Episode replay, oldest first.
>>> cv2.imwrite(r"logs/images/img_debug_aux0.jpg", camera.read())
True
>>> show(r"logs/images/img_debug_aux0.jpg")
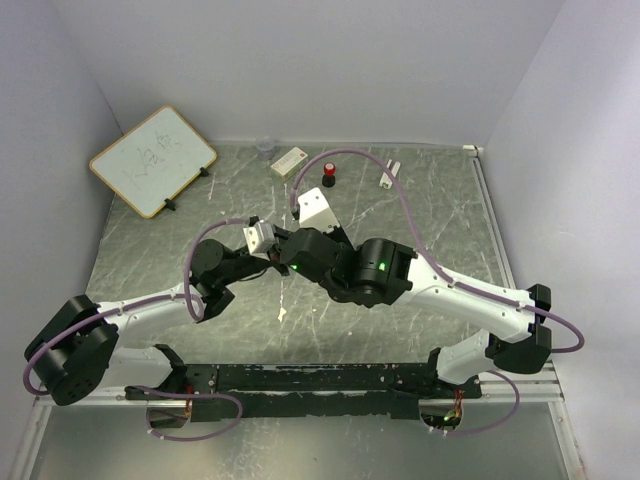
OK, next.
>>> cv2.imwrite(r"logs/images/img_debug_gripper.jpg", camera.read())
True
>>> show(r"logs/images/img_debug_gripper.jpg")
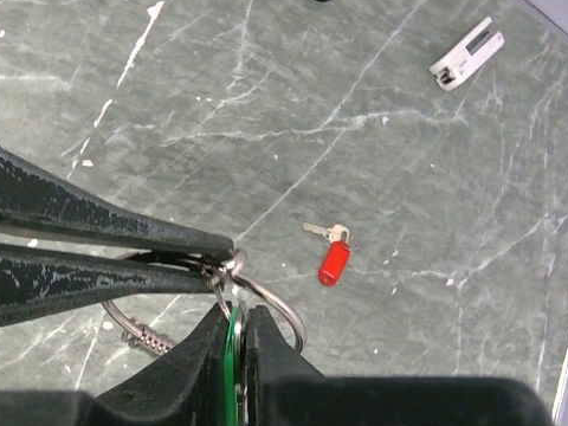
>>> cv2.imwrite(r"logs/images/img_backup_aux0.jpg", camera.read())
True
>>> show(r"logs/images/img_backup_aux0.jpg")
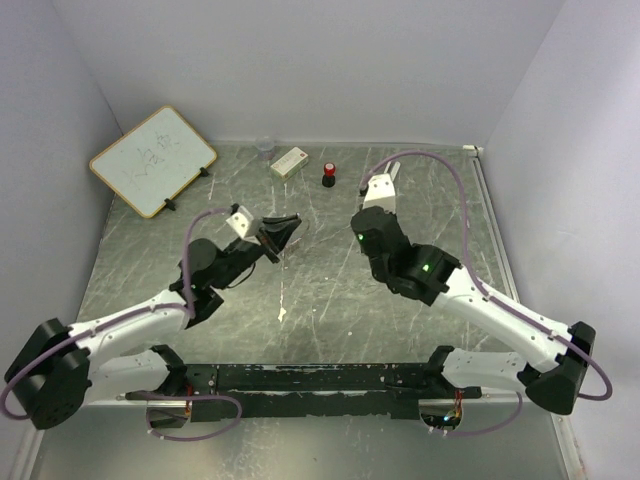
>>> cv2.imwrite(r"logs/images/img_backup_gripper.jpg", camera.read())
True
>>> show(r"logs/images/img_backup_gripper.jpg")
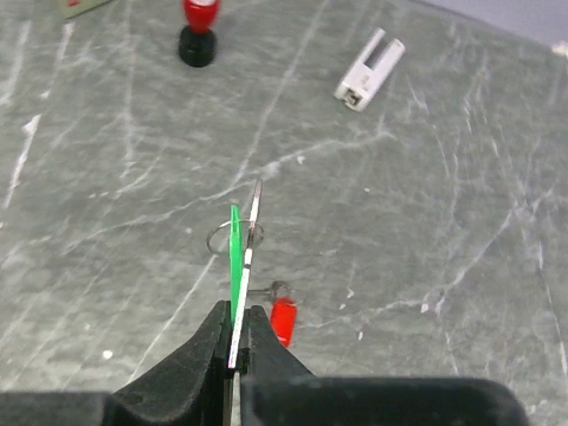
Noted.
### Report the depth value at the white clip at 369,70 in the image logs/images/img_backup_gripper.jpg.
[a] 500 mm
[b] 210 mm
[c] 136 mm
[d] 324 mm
a

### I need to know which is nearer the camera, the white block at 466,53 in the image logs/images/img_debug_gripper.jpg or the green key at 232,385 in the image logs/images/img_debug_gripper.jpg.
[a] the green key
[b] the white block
a

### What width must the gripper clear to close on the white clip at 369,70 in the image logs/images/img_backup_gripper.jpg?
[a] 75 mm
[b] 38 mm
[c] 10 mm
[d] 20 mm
b

